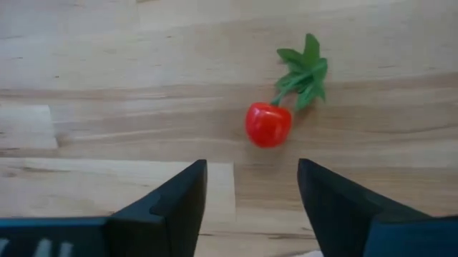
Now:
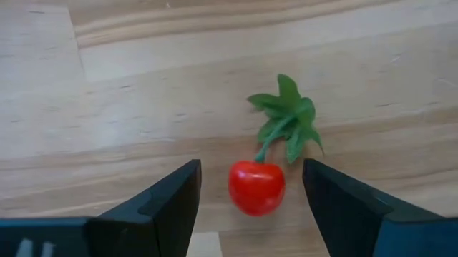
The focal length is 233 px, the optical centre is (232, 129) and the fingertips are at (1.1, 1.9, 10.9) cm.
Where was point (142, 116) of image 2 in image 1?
[183, 63]
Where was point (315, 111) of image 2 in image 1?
[327, 70]
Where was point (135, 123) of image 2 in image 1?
[177, 68]
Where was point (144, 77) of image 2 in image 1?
[188, 29]
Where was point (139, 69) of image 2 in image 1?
[185, 22]
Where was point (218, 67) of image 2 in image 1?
[253, 24]
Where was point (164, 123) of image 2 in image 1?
[200, 69]
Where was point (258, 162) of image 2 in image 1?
[273, 105]
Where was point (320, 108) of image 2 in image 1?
[333, 64]
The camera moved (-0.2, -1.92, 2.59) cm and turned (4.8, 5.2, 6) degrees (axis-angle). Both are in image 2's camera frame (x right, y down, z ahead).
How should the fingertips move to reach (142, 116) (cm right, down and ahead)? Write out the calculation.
In image 1: (183, 63)
Lens distortion: small
Without the rotation = (183, 63) rotated by (-4.8, -5.2, -6) degrees = (156, 89)
Shift in y = 89 - 116 = -27 px
Pixels from centre = 89 - 129 = -40 px
Depth = (focal length * move down - pixels from centre * move ahead) / shift = (233 * (-1.92) - (-40) * 2.59) / (-27) = (-447.36 - (-103.6)) / (-27) = -343.76 / (-27) = 12.7 cm
Right of the camera = (x - centre x) * depth / focal length = (142 - 232) * 12.7 / 233 = -4.9 cm
Down from the camera = (y - centre y) * depth / focal length = (116 - 129) * 12.7 / 233 = -0.7 cm
Offset = (right, down, depth) - fingertips = (-4.9, -0.7, 12.7) - (1.1, 1.9, 10.9) = (-6.0, -2.6, 1.8) cm
Would the fingertips close on that exact spot? no
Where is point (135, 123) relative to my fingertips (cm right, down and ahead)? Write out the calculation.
In image 1: (177, 68)
Lens distortion: small
Without the rotation = (177, 68) rotated by (-4.8, -5.2, -6) degrees = (150, 94)
Shift in y = 94 - 123 = -29 px
Pixels from centre = 94 - 129 = -35 px
Depth = (focal length * move down - pixels from centre * move ahead) / shift = (233 * (-1.92) - (-35) * 2.59) / (-29) = (-447.36 - (-90.65)) / (-29) = -356.71 / (-29) = 12.3 cm
Right of the camera = (x - centre x) * depth / focal length = (135 - 232) * 12.3 / 233 = -5.1 cm
Down from the camera = (y - centre y) * depth / focal length = (123 - 129) * 12.3 / 233 = -0.3 cm
Offset = (right, down, depth) - fingertips = (-5.1, -0.3, 12.3) - (1.1, 1.9, 10.9) = (-6.2, -2.2, 1.4) cm
Would the fingertips close on that exact spot? no
